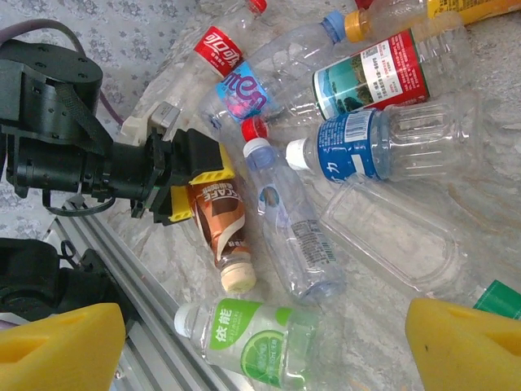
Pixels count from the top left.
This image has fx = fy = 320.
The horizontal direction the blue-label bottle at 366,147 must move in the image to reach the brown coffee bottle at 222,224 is left.
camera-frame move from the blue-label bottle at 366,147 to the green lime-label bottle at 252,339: 8.9 cm to the left, 14.9 cm down and 0.4 cm back
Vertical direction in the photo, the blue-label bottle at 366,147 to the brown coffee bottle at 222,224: down.
